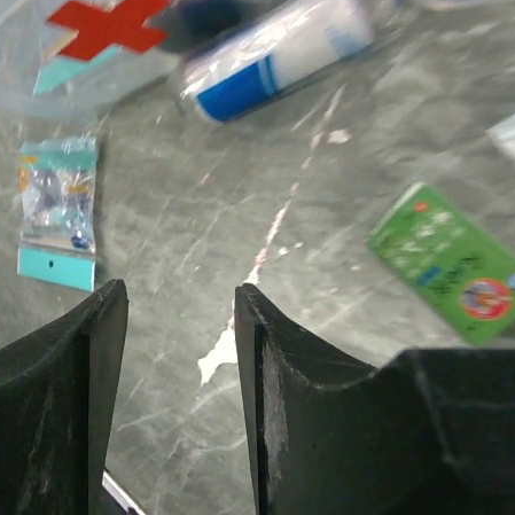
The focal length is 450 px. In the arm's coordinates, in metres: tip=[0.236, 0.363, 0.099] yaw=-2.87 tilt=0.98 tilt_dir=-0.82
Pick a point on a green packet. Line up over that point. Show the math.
Green packet: at (481, 288)
Spot straight below the gripper: (294, 263)
Offset right in the image ≈ 0.080 m
Offset up in the image ≈ -0.001 m
Image right, in the arm's axes = (cos(yaw), sin(yaw)) = (cos(-2.87), sin(-2.87)) = (-0.963, -0.268)
Image up, in the arm's axes = (-sin(yaw), cos(yaw)) = (0.268, -0.963)
Move = offset right · image right + offset up · image up = 0.080 · (-0.963, -0.268) + (-0.001) · (0.268, -0.963) = (-0.077, -0.020) m
Target = tip + move = (0.236, 0.363) + (-0.077, -0.020) = (0.159, 0.343) m
Distance to move = √((-0.077)² + (-0.020)²) = 0.080 m
Already lined up (within 0.02 m)? 0.080 ≥ 0.02, so no
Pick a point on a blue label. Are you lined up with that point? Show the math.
Blue label: at (247, 90)
Spot straight below the gripper: (294, 263)
Offset right in the image ≈ -0.012 m
Offset up in the image ≈ 0.080 m
Image right, in the arm's axes = (cos(yaw), sin(yaw)) = (cos(-2.87), sin(-2.87)) = (-0.963, -0.268)
Image up, in the arm's axes = (-sin(yaw), cos(yaw)) = (0.268, -0.963)
Move = offset right · image right + offset up · image up = -0.012 · (-0.963, -0.268) + 0.080 · (0.268, -0.963) = (0.033, -0.074) m
Target = tip + move = (0.236, 0.363) + (0.033, -0.074) = (0.269, 0.289) m
Distance to move = √(0.033² + (-0.074)²) = 0.081 m
Lined up (within 0.02 m)? 0.081 ≥ 0.02, so no
